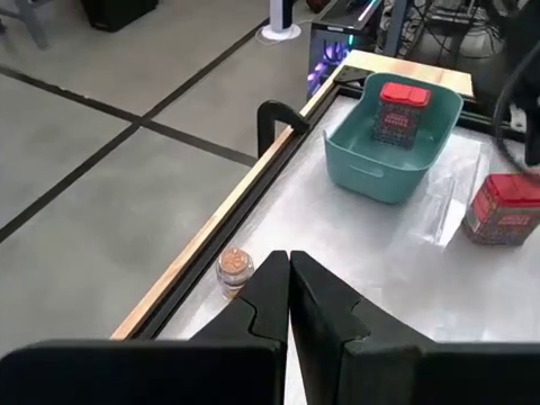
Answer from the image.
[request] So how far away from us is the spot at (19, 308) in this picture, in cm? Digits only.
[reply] 133.6
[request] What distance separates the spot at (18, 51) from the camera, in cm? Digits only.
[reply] 284.1
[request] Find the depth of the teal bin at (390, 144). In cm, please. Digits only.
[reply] 58.3
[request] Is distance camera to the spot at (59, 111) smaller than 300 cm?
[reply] yes
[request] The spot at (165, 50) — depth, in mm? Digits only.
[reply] 2742
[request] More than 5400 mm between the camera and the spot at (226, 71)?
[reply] no
